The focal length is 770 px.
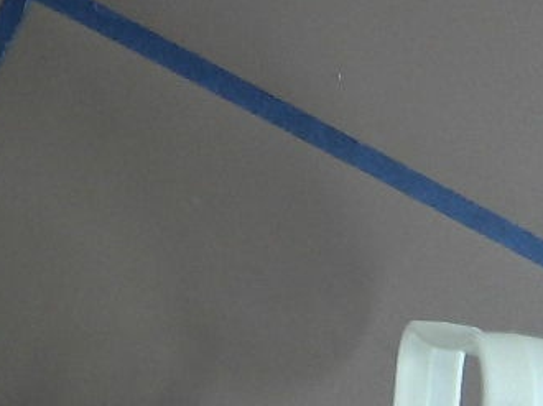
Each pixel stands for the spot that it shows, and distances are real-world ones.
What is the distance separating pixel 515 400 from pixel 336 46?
190mm

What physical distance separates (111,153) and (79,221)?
2.8cm

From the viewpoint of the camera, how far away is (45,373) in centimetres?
28.9

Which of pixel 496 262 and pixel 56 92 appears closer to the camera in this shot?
pixel 56 92

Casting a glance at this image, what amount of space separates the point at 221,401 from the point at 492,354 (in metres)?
0.171

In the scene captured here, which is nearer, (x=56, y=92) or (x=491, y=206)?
(x=56, y=92)

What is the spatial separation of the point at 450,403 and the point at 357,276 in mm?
98

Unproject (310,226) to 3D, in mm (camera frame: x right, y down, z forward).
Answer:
(15, 9, 302)

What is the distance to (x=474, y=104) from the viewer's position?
309mm

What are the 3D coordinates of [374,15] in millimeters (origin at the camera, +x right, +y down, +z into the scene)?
(39, -72, 303)

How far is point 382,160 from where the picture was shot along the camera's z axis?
0.305 metres

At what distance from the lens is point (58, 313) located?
289 mm

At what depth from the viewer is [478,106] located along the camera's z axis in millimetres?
309

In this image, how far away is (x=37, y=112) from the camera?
0.942 feet

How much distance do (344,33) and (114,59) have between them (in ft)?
0.290

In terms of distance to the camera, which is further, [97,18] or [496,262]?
[496,262]

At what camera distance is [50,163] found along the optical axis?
28.8 centimetres

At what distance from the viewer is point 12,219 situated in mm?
287

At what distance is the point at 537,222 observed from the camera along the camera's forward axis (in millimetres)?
314

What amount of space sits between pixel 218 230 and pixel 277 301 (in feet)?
0.120

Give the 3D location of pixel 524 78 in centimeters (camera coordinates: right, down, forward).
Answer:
(10.0, -4.9, 31.1)
